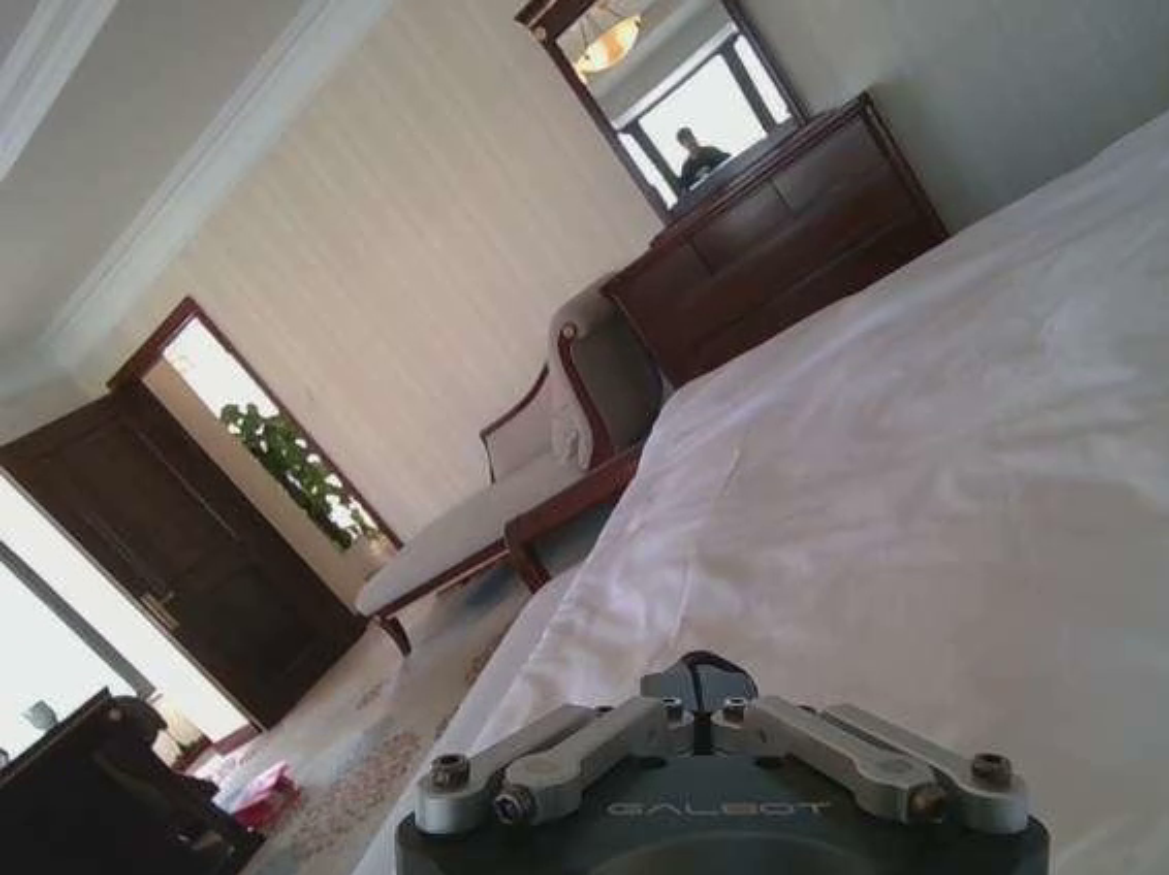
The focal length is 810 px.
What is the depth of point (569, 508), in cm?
185.5
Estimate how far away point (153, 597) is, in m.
4.254
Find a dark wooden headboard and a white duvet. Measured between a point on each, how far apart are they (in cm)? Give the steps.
Dark wooden headboard: pixel (829, 215), depth ~ 276.6 cm
White duvet: pixel (998, 506), depth ~ 58.4 cm
Gap in the image plane ~ 104.6 cm
Depth gap = 276.6 - 58.4 = 218.2 cm
Total distance = sqrt(gap in the image plane**2 + depth gap**2) = sqrt(104.6**2 + 218.2**2) = 242.0 cm
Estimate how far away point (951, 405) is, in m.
0.777
